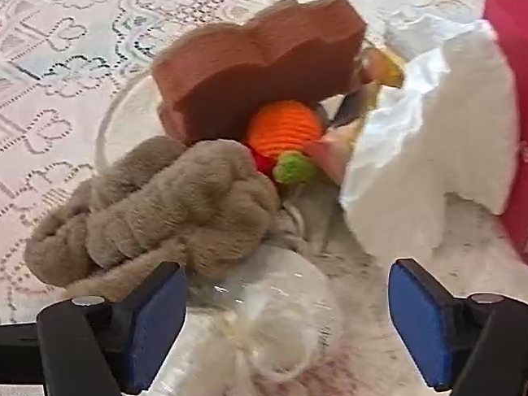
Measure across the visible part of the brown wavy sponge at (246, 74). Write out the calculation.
Real span ~ 12.0 cm
Opposite edges: (159, 103), (365, 37)
Span in pixels = sqrt((365 - 159)**2 + (103 - 37)**2) = 216 px
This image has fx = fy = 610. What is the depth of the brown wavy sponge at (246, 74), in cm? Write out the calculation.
Depth = focal length * real span / span in pixels = 610 * 12.0 / 216 = 33.9 cm
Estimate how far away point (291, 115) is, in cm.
33.0
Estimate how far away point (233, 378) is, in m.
0.237
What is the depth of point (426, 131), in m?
0.263
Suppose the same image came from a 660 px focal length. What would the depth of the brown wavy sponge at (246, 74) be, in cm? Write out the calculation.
Depth = focal length * real span / span in pixels = 660 * 12.0 / 216 = 36.7 cm
